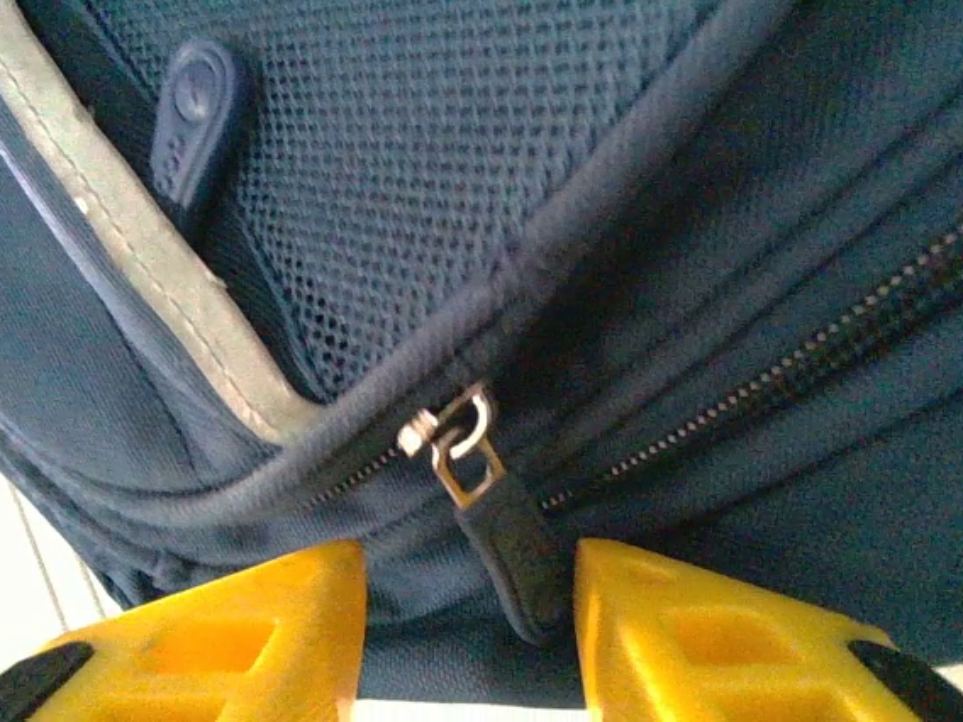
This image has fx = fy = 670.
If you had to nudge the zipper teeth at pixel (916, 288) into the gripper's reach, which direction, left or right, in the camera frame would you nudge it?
left
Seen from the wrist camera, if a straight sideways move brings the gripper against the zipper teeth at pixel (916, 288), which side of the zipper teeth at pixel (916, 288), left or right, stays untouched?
right
